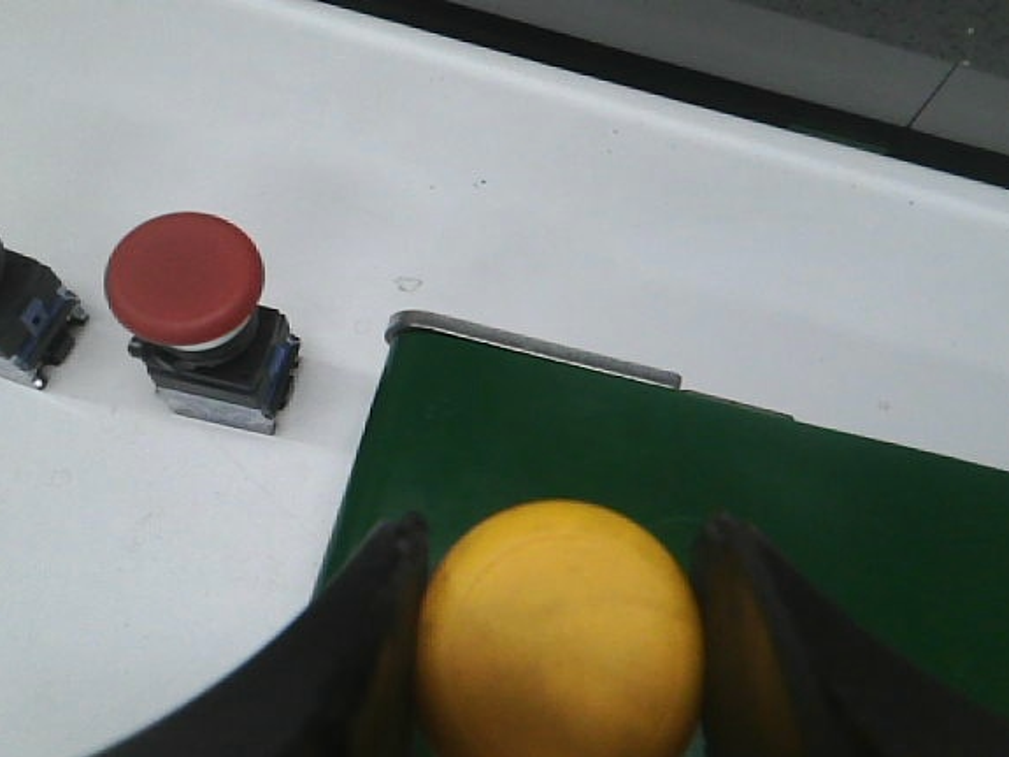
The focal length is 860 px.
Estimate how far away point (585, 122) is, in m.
0.353
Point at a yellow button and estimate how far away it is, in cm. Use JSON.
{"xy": [562, 650], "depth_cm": 10.6}
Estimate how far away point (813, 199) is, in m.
0.353
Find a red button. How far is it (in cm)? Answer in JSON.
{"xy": [183, 280], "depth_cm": 22.1}
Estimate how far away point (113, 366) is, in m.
0.287
